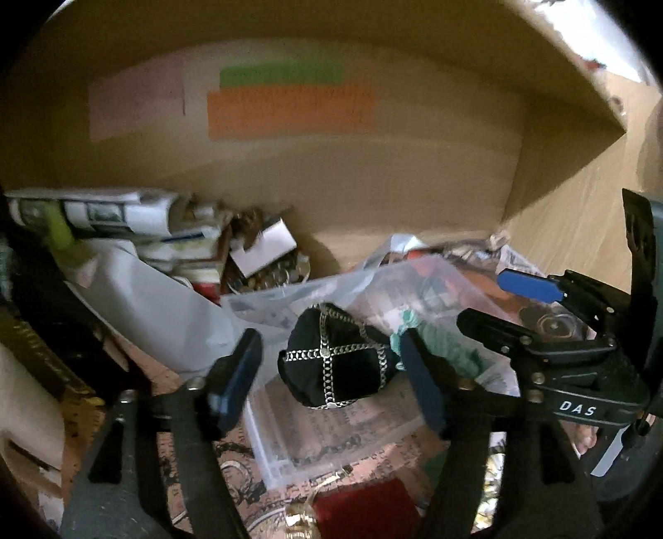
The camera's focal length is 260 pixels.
### Estimate how far from the lens pixel x=155, y=140 is. No need to be exact. Spell it out.
nine inches

### How far off is pixel x=155, y=140 from pixel x=245, y=94? No need to be exact. Spell it out.
five inches

### Camera distance of pixel x=163, y=197? No need to be exact. Spell it out.
seven inches

### Depth estimate for pixel x=185, y=130, please. No need to be exact. Spell it out.
nine inches

### Distance from camera: which is greater, pixel x=172, y=306 or pixel x=410, y=204?
pixel x=410, y=204

### What's the range from the camera to pixel x=245, y=94? No need to be exact. Spell it out.
nine inches

### what is distance of pixel x=326, y=309 to the camera
No need to be exact. Spell it out.
ten inches

